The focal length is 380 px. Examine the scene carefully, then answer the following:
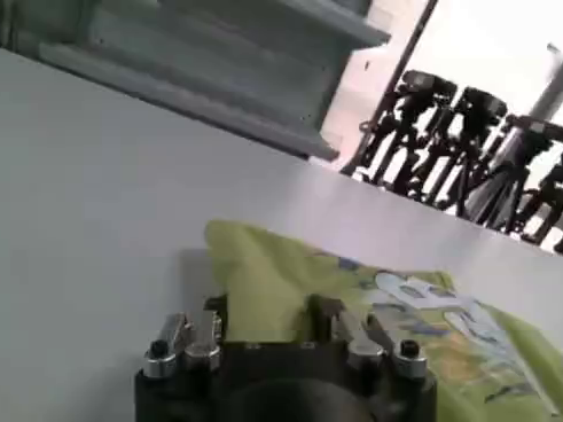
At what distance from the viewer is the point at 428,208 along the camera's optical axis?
27.54 inches

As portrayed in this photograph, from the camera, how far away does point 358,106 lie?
5.199ft

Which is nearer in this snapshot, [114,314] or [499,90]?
[114,314]

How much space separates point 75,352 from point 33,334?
0.79 inches

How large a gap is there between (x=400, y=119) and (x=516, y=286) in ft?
3.110

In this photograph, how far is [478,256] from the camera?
1.852ft

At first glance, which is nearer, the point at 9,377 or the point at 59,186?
the point at 9,377

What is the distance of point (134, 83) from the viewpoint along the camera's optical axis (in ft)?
3.367

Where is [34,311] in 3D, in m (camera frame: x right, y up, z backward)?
(-0.116, -0.047, -0.166)

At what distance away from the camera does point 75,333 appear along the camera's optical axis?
16.6 centimetres

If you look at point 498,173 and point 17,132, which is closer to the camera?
point 17,132

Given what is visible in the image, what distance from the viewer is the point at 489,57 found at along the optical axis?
1.759 m

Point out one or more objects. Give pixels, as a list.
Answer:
- T-shirt [386,326]

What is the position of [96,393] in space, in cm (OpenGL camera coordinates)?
(-7.6, -7.5, -14.7)

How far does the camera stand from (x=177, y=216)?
300 millimetres

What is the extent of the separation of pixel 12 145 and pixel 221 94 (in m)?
1.033

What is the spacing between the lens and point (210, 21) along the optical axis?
131.0cm

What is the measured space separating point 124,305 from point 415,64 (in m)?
1.761
